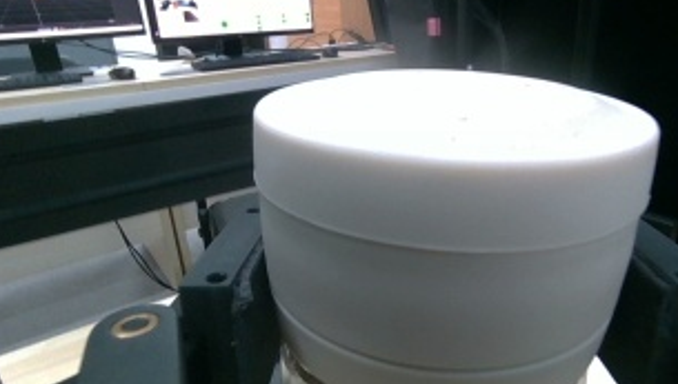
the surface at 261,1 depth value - 1.82 metres
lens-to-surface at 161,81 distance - 1.47 metres
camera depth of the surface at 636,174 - 0.06 metres
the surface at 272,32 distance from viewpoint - 1.87 metres
